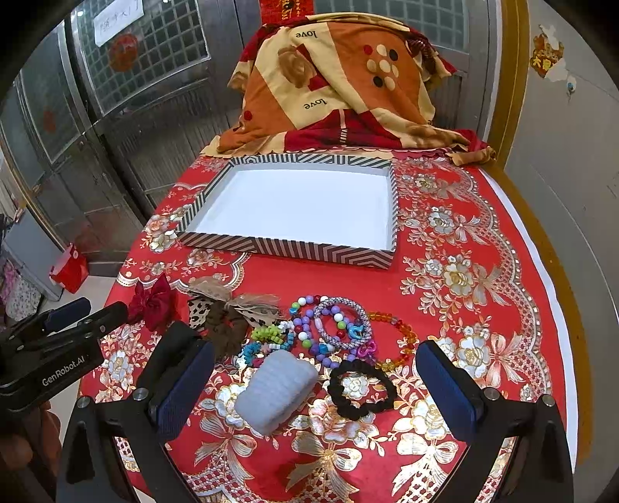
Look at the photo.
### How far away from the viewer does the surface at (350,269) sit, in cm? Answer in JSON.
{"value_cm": 30.4}

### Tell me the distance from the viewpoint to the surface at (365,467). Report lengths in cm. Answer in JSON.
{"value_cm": 16.9}

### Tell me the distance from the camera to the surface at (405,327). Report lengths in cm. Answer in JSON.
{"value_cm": 24.6}

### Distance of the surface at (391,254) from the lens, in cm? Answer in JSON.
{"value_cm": 26.9}

